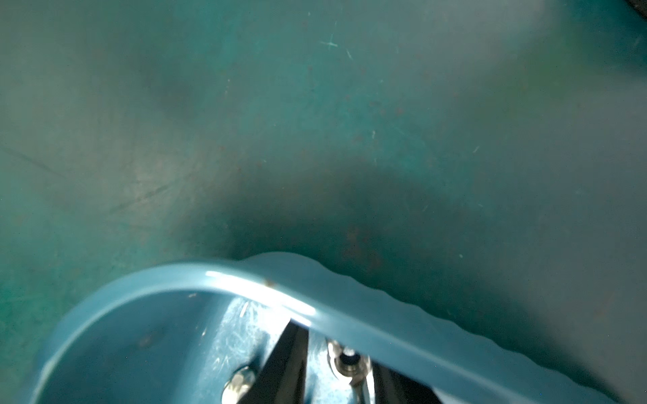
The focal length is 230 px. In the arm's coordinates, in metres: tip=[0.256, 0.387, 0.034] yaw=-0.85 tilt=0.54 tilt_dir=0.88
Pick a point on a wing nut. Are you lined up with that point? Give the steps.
Wing nut: pixel (346, 362)
Spot straight below the gripper: (336, 309)
Offset right in the picture ≈ 0.006 m
Offset up in the picture ≈ -0.019 m
Picture right, in the arm's axes = (cos(yaw), sin(yaw)) = (cos(-0.85), sin(-0.85)) = (0.660, -0.751)
Picture up, in the arm's axes = (-sin(yaw), cos(yaw)) = (0.751, 0.660)
Move = offset right * picture right + offset up * picture up = 0.006 * (0.660, -0.751) + (-0.019) * (0.751, 0.660) = (-0.010, -0.017) m
New position = tip + move = (0.256, 0.387) + (-0.010, -0.017) = (0.246, 0.370) m
Length of the move = sqrt((-0.010)^2 + (-0.017)^2) = 0.01972 m
Lined up (within 0.02 m)? 0.01972 < 0.02, so yes
